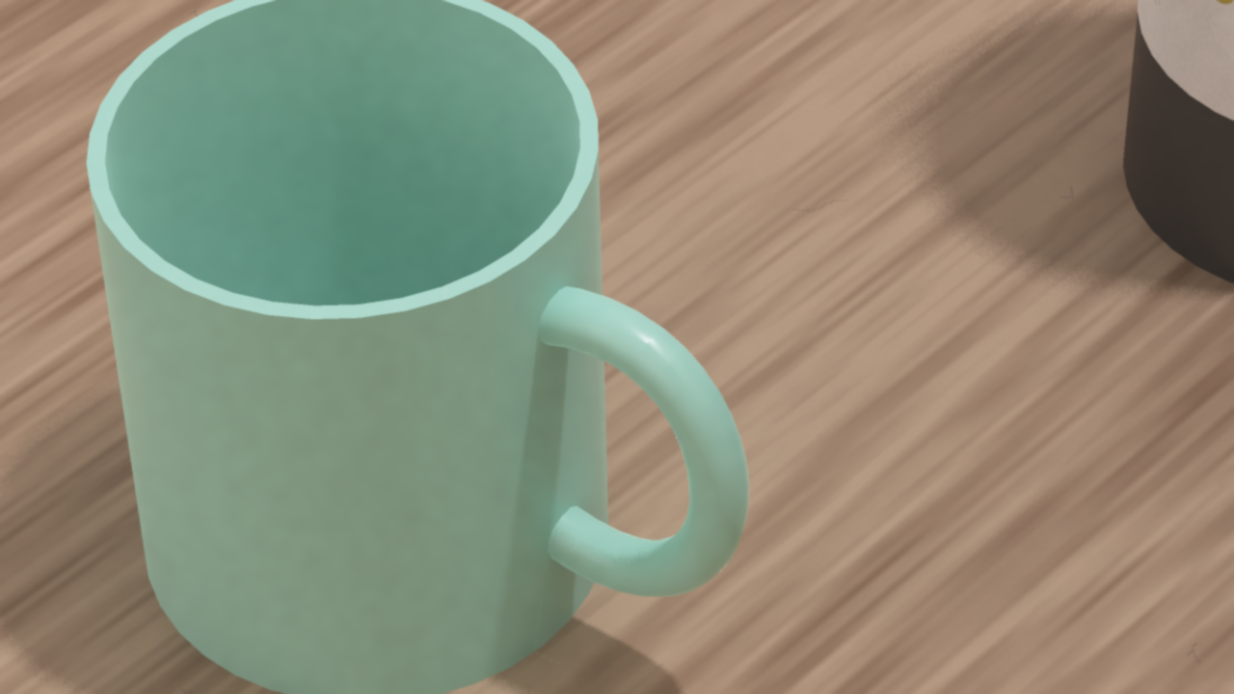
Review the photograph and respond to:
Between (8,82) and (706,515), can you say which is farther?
(8,82)

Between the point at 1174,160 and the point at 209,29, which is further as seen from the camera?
the point at 1174,160

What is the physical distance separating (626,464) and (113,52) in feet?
0.526

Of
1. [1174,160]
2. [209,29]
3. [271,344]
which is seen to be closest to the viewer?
[271,344]

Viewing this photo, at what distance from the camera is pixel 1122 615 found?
0.702m

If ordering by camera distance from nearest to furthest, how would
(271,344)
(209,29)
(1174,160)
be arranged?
(271,344) → (209,29) → (1174,160)

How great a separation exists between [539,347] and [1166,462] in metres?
0.141

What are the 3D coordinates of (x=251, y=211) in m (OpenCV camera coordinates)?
(-0.066, -0.024, 0.710)

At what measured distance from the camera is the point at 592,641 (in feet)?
2.294

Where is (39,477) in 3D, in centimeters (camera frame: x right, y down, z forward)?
(-10.7, 2.4, 73.0)

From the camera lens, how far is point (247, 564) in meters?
0.671

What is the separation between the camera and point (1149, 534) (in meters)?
0.715

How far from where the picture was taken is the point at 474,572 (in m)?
0.673

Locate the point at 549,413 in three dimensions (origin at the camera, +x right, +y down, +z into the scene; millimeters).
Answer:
(-11, 11, 662)

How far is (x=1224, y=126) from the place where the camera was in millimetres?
738

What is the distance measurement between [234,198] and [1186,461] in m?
0.182

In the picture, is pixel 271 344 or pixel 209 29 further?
pixel 209 29

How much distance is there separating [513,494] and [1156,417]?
138 mm

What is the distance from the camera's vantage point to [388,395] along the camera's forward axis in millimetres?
637

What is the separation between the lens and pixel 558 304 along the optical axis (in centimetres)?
64.4

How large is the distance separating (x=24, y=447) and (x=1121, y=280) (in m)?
0.213

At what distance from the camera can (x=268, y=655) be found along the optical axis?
686 millimetres

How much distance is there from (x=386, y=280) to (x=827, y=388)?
8.6 centimetres
